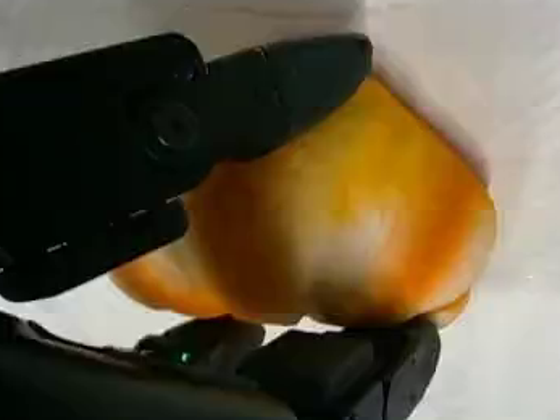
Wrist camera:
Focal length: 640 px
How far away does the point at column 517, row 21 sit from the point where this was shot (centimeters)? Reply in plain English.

The point at column 517, row 21 is at a depth of 12.4 centimeters.

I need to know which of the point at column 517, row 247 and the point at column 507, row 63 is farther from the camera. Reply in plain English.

Depth comparison of the point at column 517, row 247 and the point at column 507, row 63: the farther is the point at column 517, row 247.

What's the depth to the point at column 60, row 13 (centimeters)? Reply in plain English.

As far as I can tell, the point at column 60, row 13 is 15.2 centimeters from the camera.

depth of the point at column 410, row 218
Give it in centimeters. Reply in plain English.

The point at column 410, row 218 is at a depth of 12.5 centimeters.

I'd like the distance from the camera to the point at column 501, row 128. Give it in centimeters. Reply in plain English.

Along the camera's viewing axis, the point at column 501, row 128 is 14.5 centimeters out.

